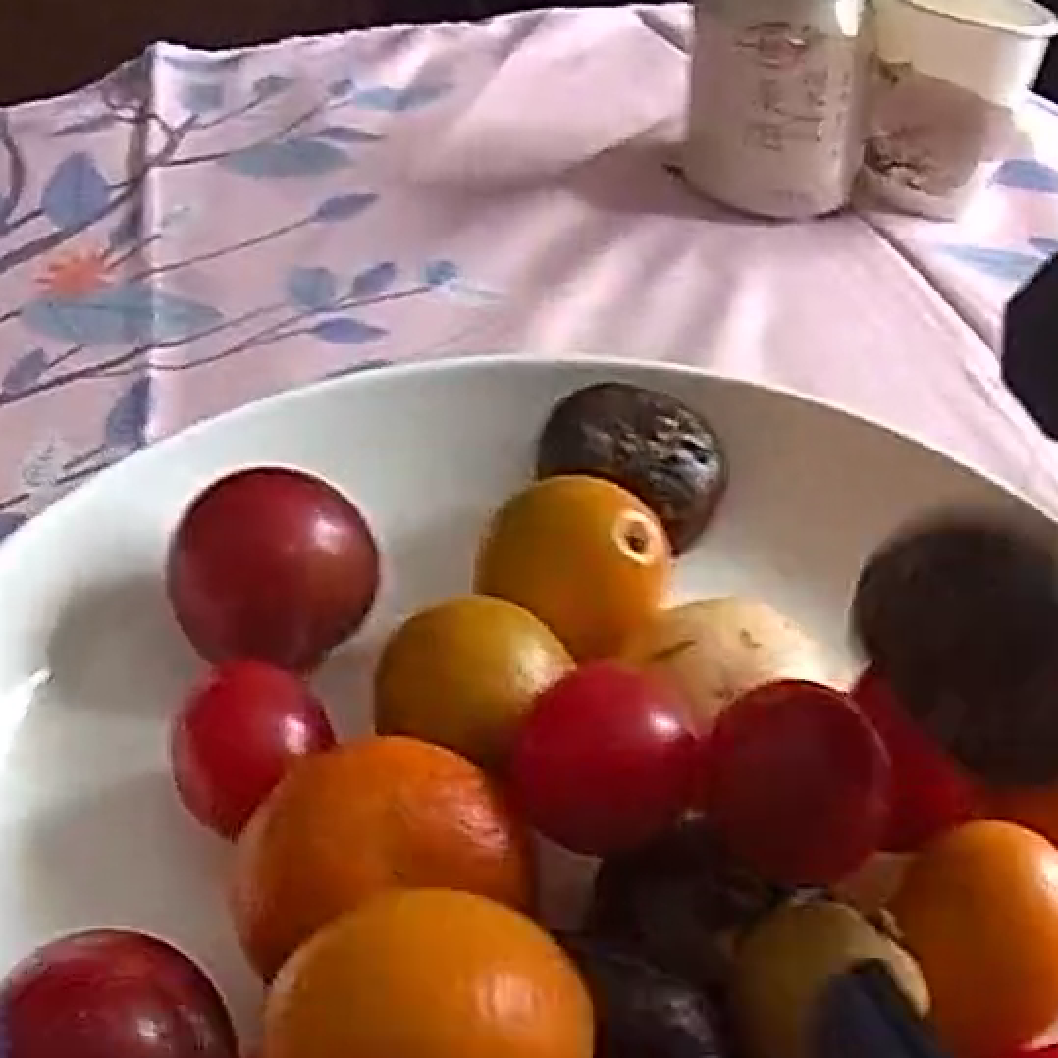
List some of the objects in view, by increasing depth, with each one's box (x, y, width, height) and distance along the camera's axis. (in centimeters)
1. red tomato: [705, 679, 186, 208]; 16.1 cm
2. orange fruit: [230, 734, 304, 244]; 16.6 cm
3. red tomato: [506, 661, 199, 197]; 17.4 cm
4. red tomato: [852, 663, 133, 189]; 17.7 cm
5. orange fruit: [373, 595, 200, 176]; 19.5 cm
6. red tomato: [171, 660, 163, 178]; 20.0 cm
7. orange fruit: [475, 475, 196, 186]; 21.5 cm

